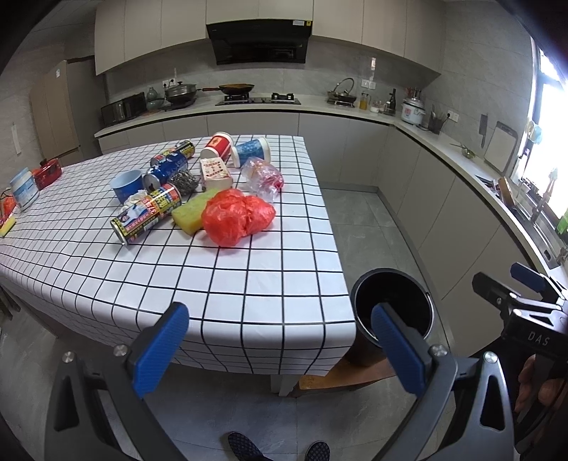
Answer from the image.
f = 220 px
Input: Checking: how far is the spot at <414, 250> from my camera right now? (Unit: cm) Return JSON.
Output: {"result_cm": 143.0}
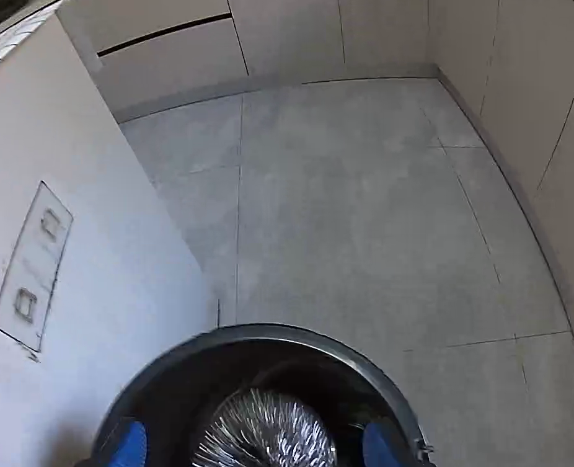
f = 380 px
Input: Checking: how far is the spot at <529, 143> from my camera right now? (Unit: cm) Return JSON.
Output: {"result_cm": 99.4}
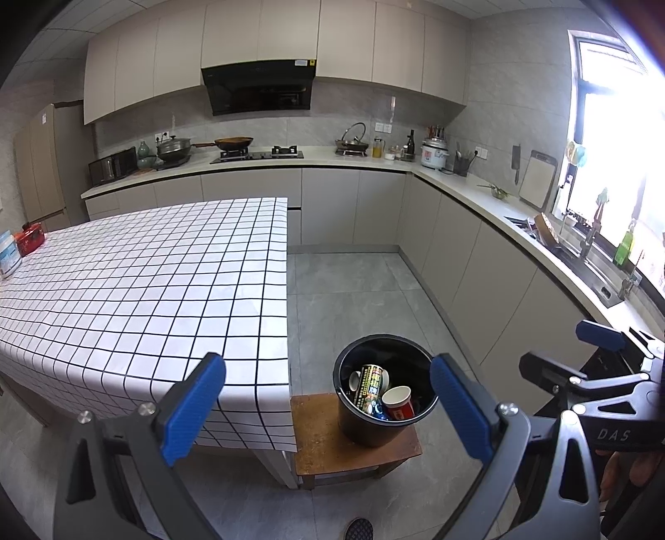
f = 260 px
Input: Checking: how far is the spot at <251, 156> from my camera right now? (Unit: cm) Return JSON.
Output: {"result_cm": 173.2}
